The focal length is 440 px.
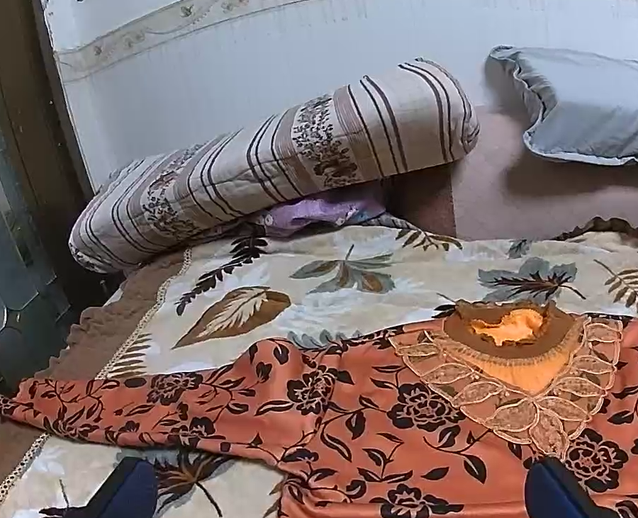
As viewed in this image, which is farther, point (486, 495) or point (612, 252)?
point (612, 252)

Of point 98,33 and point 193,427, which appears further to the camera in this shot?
point 98,33

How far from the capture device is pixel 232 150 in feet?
2.207

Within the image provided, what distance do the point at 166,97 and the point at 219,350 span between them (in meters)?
0.814

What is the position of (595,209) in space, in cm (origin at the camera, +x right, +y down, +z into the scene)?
(47.1, -10.5, 64.1)

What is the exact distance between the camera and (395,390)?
425 mm

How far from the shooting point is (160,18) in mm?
962

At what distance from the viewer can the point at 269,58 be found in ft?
3.189

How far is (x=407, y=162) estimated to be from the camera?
65.0cm

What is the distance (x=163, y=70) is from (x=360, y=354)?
3.107 feet

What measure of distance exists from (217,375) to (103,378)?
0.188 m

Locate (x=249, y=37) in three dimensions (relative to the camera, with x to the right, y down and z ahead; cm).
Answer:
(-16.9, -54.8, 95.5)

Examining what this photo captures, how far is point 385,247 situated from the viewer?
2.326 ft

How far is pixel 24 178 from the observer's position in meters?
0.911

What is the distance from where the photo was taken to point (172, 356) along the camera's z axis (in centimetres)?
55.6

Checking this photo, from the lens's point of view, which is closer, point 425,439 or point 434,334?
point 425,439

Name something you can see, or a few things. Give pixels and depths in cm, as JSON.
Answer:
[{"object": "leaf-patterned blanket", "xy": [227, 302], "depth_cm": 63.3}, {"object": "striped bolster", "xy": [269, 161], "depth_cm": 63.3}]

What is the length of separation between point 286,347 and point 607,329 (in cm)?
38.3
